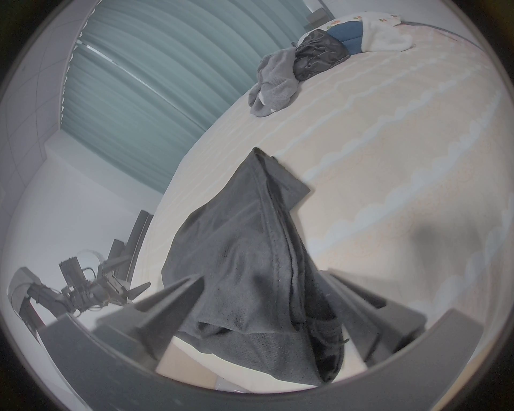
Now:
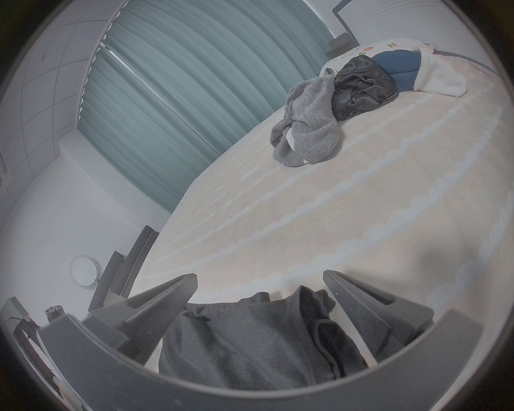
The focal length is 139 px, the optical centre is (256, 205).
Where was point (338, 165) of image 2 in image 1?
[292, 106]
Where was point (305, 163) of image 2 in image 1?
[272, 111]
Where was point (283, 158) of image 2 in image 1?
[257, 111]
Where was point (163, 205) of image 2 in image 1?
[155, 187]
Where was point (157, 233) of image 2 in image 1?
[152, 215]
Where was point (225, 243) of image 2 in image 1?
[217, 175]
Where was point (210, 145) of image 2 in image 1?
[197, 123]
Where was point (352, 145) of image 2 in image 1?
[304, 94]
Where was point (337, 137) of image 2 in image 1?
[293, 90]
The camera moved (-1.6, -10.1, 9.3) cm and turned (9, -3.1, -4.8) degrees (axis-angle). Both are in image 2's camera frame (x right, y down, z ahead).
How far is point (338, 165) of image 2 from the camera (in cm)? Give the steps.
Match in image 1: (292, 106)
Lens distortion: too large to triangulate
Depth by eye ~ 18.6 cm
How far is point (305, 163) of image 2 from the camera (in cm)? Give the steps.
Match in image 1: (272, 111)
Lens distortion: too large to triangulate
Depth by eye ~ 24.2 cm
